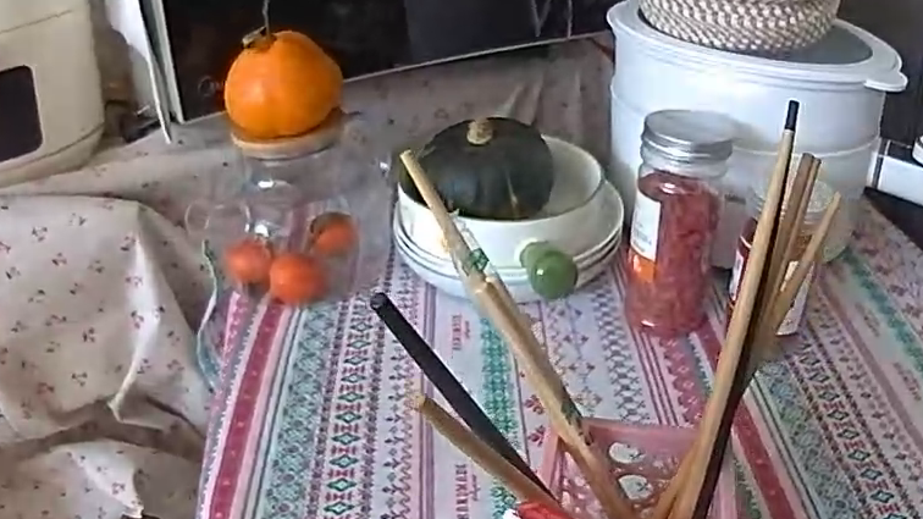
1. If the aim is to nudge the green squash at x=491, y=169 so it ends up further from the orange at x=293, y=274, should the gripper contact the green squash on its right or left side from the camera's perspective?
left
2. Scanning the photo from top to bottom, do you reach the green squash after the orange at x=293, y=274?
no
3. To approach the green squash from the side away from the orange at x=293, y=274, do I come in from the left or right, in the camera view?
right
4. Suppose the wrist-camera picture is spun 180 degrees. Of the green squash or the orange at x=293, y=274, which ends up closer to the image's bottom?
the green squash
